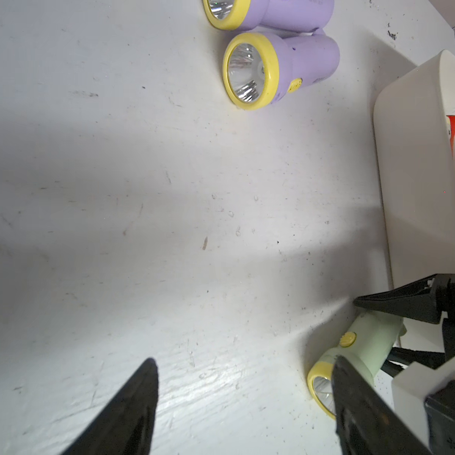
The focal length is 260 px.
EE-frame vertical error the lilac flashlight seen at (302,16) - 135 mm up
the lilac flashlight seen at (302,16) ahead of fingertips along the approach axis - 200 mm
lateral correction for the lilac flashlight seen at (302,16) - right
